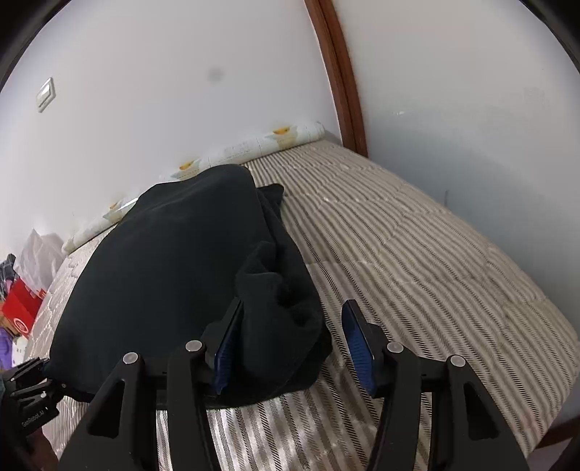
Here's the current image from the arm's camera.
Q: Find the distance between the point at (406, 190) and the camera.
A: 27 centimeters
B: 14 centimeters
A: A
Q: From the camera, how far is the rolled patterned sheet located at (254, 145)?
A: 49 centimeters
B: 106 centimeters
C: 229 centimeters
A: A
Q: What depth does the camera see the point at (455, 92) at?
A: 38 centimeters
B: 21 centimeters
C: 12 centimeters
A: B
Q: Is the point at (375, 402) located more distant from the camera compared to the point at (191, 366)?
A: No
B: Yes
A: B
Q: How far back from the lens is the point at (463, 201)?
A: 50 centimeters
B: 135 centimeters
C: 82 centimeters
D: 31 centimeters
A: D
